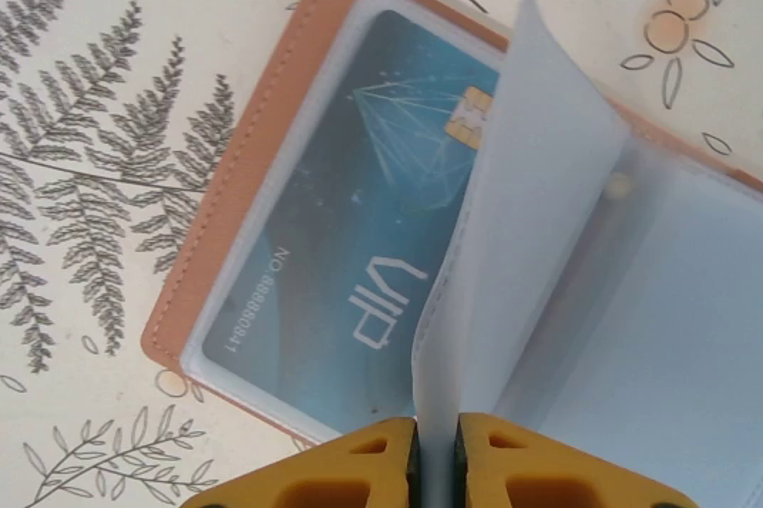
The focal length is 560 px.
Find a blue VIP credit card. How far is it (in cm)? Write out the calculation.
Pixel: (313, 325)
Opposite edges: (292, 404), (472, 56)
Span in the image = sqrt((472 - 292)**2 + (404 - 56)**2) = 392 px
Real span ~ 9.0 cm
Distance = focal length * real span / span in the image = 560 * 9.0 / 392 = 12.9 cm
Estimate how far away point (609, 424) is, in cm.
12.6
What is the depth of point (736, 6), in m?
0.123
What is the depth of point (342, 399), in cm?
12.9
